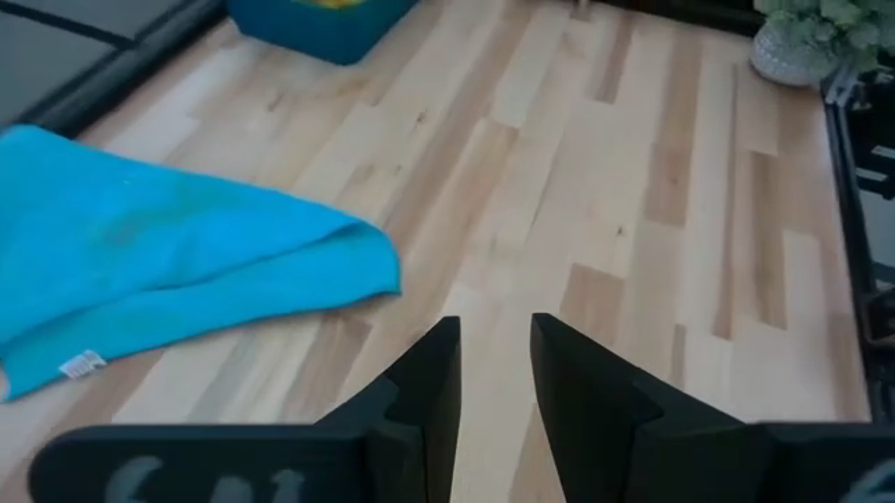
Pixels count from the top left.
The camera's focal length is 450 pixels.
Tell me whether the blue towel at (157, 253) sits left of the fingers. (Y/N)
Y
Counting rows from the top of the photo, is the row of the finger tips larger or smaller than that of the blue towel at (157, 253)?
Larger
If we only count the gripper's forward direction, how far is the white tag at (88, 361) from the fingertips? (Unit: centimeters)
~17.5 centimeters
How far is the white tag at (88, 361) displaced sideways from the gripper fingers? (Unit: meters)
Left by 0.267 meters
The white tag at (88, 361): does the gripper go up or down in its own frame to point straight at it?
Down
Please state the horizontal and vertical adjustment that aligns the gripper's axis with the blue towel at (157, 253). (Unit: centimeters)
Left by 24.4 centimeters, then down by 6.4 centimeters
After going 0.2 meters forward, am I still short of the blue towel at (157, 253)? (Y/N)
Y
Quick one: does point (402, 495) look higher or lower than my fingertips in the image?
Lower
